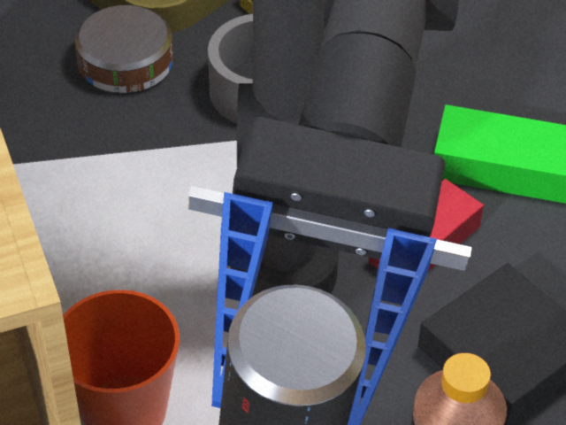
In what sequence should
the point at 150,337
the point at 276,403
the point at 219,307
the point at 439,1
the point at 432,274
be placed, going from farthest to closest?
the point at 432,274
the point at 150,337
the point at 439,1
the point at 219,307
the point at 276,403

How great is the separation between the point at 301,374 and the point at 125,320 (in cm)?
50.5

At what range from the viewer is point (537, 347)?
1.060m

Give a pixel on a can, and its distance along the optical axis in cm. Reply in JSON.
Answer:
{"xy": [124, 49], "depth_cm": 126.1}

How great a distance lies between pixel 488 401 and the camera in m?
0.939

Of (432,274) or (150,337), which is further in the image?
(432,274)

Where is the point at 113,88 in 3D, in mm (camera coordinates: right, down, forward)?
(-147, -108, 1265)

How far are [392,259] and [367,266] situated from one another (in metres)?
0.485

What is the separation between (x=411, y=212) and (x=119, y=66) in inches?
25.29

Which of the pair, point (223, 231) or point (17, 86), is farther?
point (17, 86)

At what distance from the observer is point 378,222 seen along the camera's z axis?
0.660 metres

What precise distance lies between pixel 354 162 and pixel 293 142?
0.030 meters

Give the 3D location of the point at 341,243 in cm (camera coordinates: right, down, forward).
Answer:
(2.7, 1.4, 66.8)

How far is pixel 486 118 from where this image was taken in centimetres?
121.5

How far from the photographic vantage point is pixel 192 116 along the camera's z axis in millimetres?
1257

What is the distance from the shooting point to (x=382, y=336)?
3.623 feet

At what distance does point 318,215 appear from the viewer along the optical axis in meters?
0.663

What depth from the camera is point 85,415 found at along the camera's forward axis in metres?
1.013
